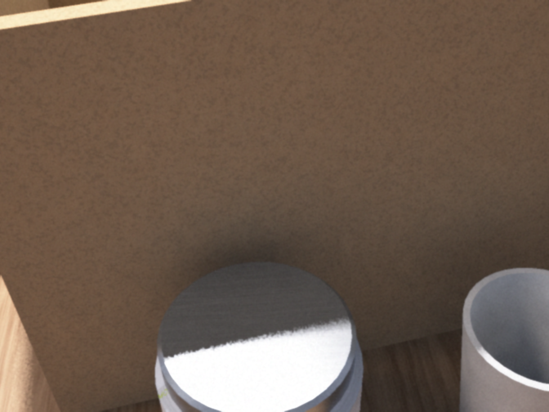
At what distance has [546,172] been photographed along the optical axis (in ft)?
1.08

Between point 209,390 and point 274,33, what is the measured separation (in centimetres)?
13.1

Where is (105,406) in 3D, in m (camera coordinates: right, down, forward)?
(-0.090, 0.107, 0.362)

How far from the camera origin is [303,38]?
0.822ft

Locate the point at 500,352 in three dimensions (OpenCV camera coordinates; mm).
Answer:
(113, 73, 346)

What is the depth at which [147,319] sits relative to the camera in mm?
326

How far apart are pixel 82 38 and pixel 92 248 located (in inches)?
3.79

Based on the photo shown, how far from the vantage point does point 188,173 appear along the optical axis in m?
0.28

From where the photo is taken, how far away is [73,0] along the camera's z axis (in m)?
0.61

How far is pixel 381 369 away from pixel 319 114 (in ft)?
0.55

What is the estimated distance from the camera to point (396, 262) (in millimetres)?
345

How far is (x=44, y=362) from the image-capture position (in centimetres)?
32.8

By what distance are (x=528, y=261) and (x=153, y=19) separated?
24.5 centimetres

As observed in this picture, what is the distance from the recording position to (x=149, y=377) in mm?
355

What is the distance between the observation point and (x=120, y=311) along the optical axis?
31.8 cm

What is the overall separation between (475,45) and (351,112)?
2.14 inches

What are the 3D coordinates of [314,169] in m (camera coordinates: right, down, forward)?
(0.017, -0.015, 0.292)

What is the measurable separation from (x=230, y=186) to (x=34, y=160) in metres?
0.08
